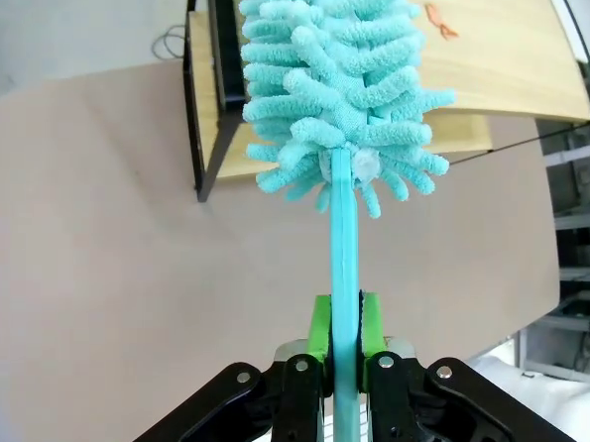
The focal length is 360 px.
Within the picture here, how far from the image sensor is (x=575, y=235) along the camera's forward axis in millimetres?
1862

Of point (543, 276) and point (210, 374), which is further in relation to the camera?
point (543, 276)

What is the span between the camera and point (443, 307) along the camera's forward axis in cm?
61.3

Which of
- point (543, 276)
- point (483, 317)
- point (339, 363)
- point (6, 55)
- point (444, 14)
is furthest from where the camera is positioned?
point (6, 55)

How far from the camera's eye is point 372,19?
0.423ft

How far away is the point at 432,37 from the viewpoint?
21.9 cm

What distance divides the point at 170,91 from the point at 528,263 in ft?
2.61

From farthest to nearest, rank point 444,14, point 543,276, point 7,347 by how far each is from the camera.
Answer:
point 543,276 → point 7,347 → point 444,14

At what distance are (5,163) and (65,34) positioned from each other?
3.915ft

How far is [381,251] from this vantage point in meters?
0.58

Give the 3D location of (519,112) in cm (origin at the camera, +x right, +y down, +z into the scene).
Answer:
(18.3, -8.9, 24.6)

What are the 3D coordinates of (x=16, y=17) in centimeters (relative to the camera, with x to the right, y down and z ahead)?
(-129.1, -94.4, 110.3)

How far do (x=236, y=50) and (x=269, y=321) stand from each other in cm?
41.8

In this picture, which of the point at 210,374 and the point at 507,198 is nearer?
the point at 210,374

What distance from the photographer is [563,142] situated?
176.9 centimetres

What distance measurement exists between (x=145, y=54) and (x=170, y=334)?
1.26 metres

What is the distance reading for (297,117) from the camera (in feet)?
0.46

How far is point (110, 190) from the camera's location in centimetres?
46.1

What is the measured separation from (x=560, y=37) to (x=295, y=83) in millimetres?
369

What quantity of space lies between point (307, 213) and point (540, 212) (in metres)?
0.59

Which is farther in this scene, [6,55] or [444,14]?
[6,55]

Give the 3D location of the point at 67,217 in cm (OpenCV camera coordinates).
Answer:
(-32.0, -0.5, 43.9)

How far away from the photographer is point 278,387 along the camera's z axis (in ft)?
0.34
